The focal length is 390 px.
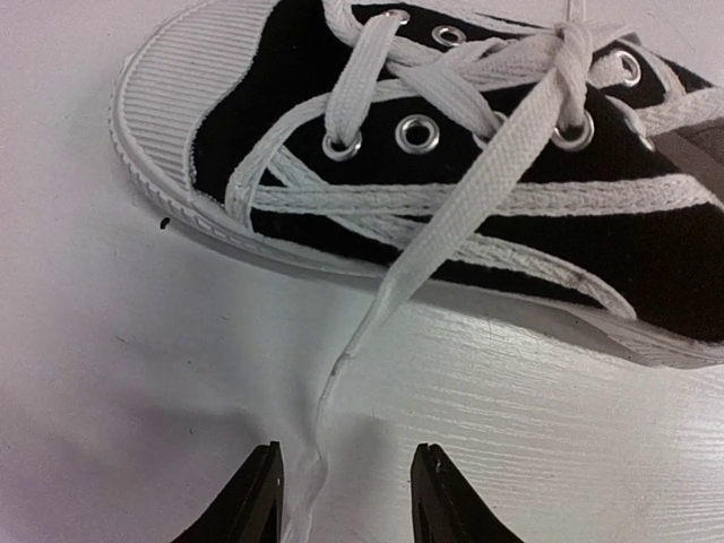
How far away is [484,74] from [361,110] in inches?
1.02

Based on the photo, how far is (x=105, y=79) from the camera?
134mm

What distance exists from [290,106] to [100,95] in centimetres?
11.5

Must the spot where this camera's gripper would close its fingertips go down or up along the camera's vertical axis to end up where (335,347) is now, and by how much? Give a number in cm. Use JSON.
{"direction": "up", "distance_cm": 2.5}

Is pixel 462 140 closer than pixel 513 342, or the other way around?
pixel 462 140

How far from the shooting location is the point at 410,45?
0.259 ft

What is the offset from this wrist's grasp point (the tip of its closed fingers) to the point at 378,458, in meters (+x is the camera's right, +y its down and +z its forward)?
(0.008, 0.012, 0.022)

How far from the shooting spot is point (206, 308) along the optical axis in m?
0.12

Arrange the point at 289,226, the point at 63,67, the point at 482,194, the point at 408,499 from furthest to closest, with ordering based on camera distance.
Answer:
the point at 63,67
the point at 408,499
the point at 289,226
the point at 482,194

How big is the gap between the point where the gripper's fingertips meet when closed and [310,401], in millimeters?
29

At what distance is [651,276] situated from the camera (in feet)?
0.20

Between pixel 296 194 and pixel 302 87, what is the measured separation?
2.8 cm

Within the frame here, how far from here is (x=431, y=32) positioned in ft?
0.27

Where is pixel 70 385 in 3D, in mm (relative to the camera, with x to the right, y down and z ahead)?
(-111, 48, 119)

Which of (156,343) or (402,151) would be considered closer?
(402,151)

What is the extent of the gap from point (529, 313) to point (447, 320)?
30 mm

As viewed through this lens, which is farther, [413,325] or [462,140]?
[413,325]

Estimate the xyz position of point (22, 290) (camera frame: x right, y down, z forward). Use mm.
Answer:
(-142, 11, 123)

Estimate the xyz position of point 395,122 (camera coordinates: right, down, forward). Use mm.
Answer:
(9, -28, 73)

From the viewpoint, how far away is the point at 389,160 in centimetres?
7.3

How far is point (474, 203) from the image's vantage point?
0.06m

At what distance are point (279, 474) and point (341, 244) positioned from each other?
65mm

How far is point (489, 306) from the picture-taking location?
0.398 ft

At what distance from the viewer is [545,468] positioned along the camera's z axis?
11.4 centimetres

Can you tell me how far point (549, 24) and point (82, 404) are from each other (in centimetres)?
25.5

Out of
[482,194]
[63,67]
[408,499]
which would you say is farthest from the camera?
[63,67]

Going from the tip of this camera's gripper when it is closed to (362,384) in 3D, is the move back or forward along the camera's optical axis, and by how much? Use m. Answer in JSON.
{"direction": "forward", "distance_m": 0.025}
